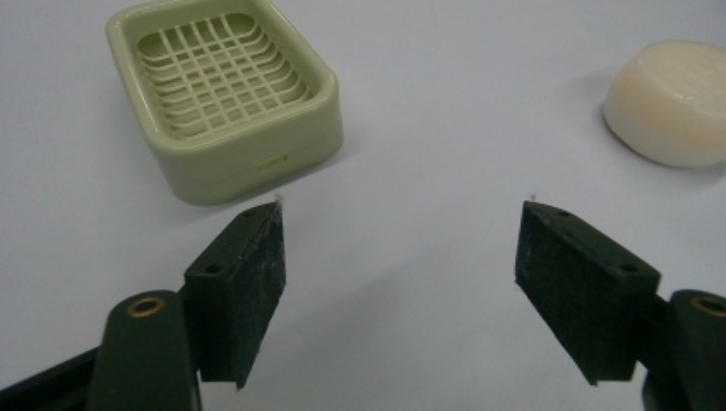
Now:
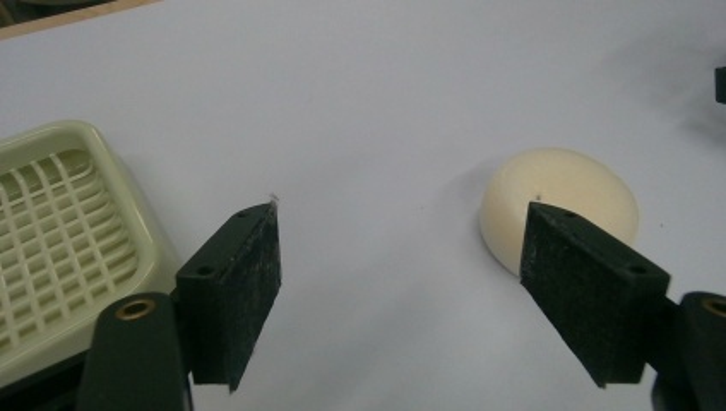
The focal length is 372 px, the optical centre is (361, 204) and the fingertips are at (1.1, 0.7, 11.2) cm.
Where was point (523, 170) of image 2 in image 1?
[660, 57]
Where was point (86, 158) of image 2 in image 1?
[250, 22]
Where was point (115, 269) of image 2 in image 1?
[285, 98]
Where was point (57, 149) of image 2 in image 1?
[226, 11]
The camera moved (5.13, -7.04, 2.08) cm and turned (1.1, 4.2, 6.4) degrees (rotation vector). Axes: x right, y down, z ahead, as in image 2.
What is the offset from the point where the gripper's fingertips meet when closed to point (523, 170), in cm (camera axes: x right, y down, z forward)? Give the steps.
Same point in image 1: (660, 57)
Lens distortion: small
With the camera's turn undone = (660, 57) rotated by (-1.1, -4.2, -6.4) degrees = (599, 44)
Parallax in y = 44 - 170 = -126 px
Pixels from centre = 44 - 204 = -160 px
Depth = (focal length · move down - pixels from centre · move ahead) / parallax = (372 · (-7.04) - (-160) · 2.08) / (-126) = (-2618.88 - (-332.8)) / (-126) = -2286.08 / (-126) = 18.1 cm
Right of the camera = (x - centre x) · depth / focal length = (523 - 361) · 18.1 / 372 = 7.9 cm
Down from the camera = (y - centre y) · depth / focal length = (170 - 204) · 18.1 / 372 = -1.7 cm
From the fingertips = (right, down, depth) - fingertips = (7.9, -1.7, 18.1) - (1.1, 0.7, 11.2) = (6.8, -2.4, 6.9) cm
Is that point where the fingertips would close? no
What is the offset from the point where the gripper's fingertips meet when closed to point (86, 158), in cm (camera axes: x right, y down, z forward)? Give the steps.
Same point in image 1: (250, 22)
Lens distortion: small
With the camera's turn undone = (250, 22) rotated by (-1.1, -4.2, -6.4) degrees = (201, 41)
Parallax in y = 41 - 158 = -117 px
Pixels from centre = 41 - 204 = -163 px
Depth = (focal length · move down - pixels from centre · move ahead) / parallax = (372 · (-7.04) - (-163) · 2.08) / (-117) = (-2618.88 - (-339.04)) / (-117) = -2279.84 / (-117) = 19.5 cm
Right of the camera ≈ -14.6 cm
Down from the camera ≈ -2.5 cm
From the fingertips = (right, down, depth) - fingertips = (-14.6, -2.5, 19.5) - (1.1, 0.7, 11.2) = (-15.7, -3.2, 8.3) cm
Is that point where the fingertips would close? no
